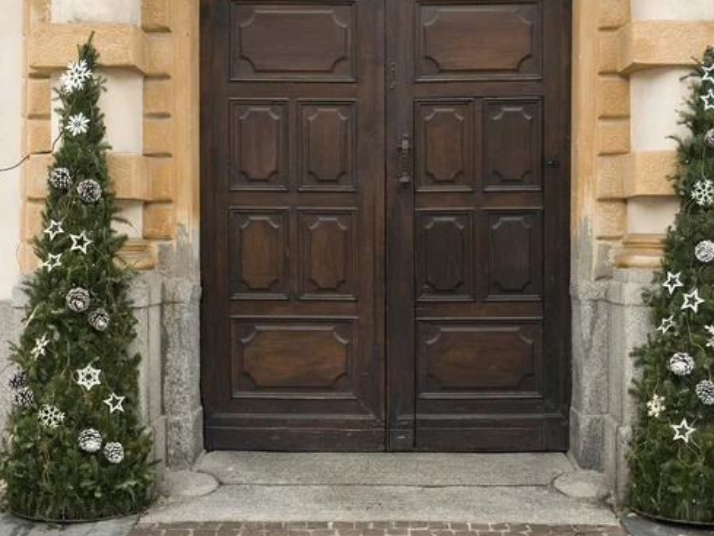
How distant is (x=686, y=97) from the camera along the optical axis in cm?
616

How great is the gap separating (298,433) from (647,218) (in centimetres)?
283

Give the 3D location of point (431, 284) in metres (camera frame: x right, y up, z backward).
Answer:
(0.53, -0.11, -7.18)

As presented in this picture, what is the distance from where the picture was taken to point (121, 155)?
638cm

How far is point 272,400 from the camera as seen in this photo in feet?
23.8

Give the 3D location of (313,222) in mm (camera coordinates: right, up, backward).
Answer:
(-309, 320, -7178)

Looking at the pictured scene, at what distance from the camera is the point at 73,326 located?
5885mm

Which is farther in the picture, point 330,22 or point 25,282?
point 330,22

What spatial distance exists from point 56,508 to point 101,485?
29cm

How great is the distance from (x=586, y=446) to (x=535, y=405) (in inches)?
20.8

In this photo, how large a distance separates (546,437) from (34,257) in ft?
12.1

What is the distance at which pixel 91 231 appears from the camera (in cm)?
592

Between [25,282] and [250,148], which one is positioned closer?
[25,282]

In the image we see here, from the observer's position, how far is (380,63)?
23.4 feet

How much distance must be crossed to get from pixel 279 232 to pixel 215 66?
126 cm

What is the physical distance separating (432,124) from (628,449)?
2577 millimetres

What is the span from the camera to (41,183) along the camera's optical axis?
654cm

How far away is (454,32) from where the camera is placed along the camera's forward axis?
711 centimetres

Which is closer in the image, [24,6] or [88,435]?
[88,435]

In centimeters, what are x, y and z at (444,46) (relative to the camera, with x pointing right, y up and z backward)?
(61, 156, -711)

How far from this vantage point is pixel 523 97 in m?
7.10
